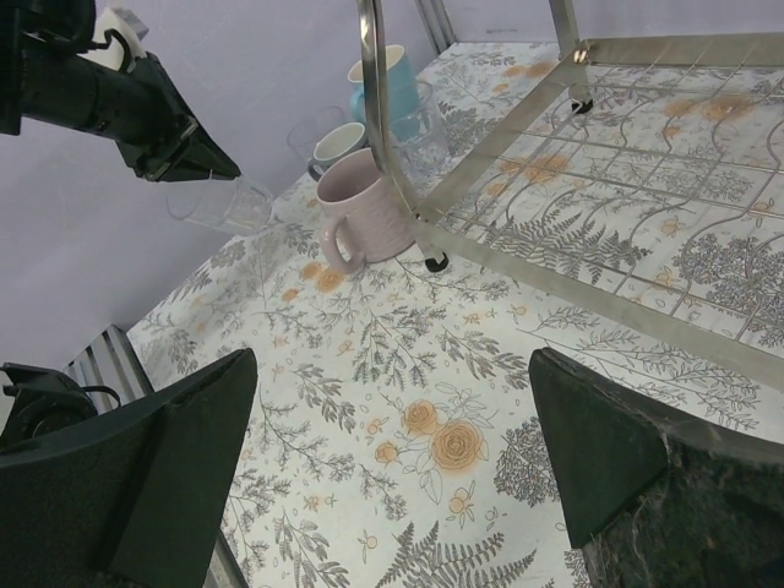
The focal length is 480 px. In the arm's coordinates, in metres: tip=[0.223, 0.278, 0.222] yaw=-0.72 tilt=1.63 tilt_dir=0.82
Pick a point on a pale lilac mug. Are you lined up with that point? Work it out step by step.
Pale lilac mug: pixel (365, 219)
Spot straight below the gripper: (545, 552)
Error right in the image ≈ -0.101 m
Error up in the image ≈ 0.305 m
Image right, in the arm's axes = (cos(yaw), sin(yaw)) = (cos(-0.72), sin(-0.72)) = (0.752, -0.659)
Image up, in the arm's axes = (-sin(yaw), cos(yaw)) = (0.659, 0.752)
Move = error right × image right + error up × image up = -0.101 × (0.752, -0.659) + 0.305 × (0.659, 0.752) = (0.125, 0.296) m
Goal = tip + move = (0.223, 0.278) + (0.125, 0.296) = (0.348, 0.574) m
Distance to move = √(0.125² + 0.296²) = 0.321 m
Lined up (within 0.02 m)? 0.321 ≥ 0.02, so no
